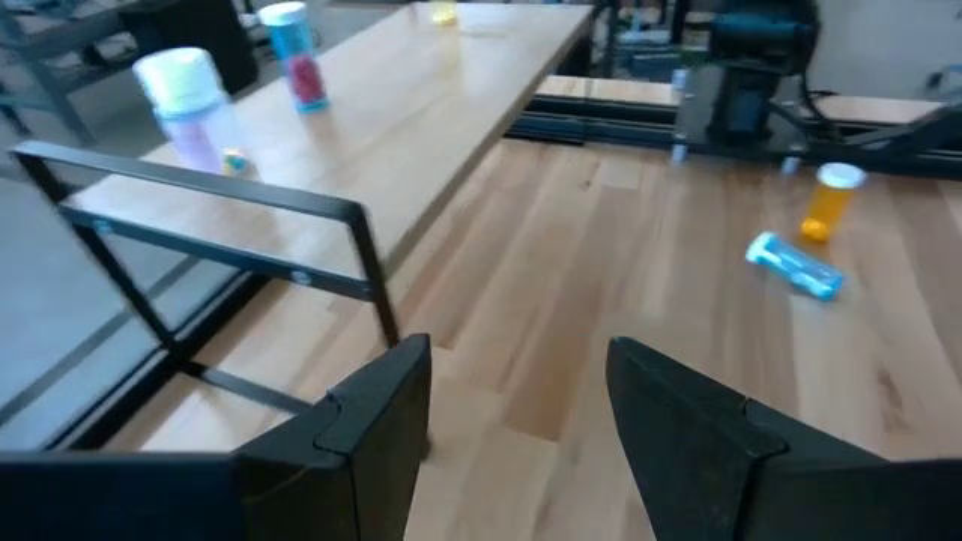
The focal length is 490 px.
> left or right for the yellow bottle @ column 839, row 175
right
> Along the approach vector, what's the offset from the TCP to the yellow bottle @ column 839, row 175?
approx. 278 mm
